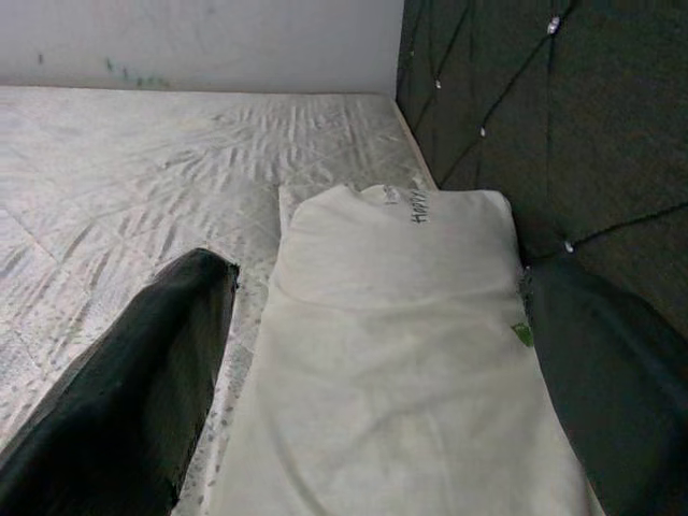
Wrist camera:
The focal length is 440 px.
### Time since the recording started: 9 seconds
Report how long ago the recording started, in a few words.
9 seconds ago

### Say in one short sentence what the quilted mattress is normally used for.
It is normally used for lying or sleeping on.

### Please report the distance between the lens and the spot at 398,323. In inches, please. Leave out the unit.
15.0

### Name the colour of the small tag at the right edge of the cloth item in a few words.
Green.

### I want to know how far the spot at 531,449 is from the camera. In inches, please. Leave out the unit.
11.9

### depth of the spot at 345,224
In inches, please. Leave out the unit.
21.4

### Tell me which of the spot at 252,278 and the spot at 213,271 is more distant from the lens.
spot at 252,278

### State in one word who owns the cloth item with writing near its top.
Unknown

